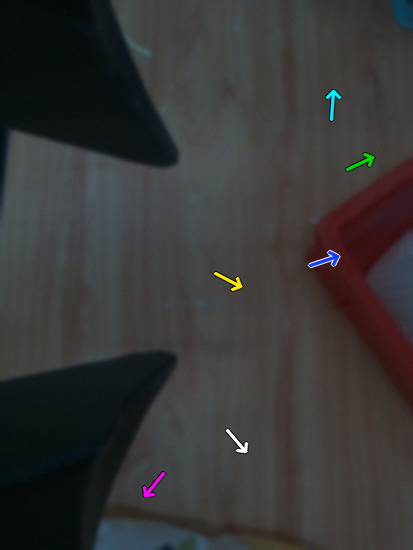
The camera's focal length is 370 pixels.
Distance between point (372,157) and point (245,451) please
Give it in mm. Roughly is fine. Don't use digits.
Three hundred thirteen millimetres.
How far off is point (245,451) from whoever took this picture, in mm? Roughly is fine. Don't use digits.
Three hundred twenty-one millimetres.
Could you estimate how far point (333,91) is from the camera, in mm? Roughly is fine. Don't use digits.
Three hundred eighty-seven millimetres.
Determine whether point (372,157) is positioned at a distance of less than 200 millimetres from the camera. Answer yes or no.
No.
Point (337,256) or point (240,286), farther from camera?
Point (240,286).
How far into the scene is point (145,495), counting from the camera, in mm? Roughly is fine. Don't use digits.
Three hundred six millimetres.
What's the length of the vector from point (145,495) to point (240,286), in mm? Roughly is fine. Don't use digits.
One hundred ninety-three millimetres.
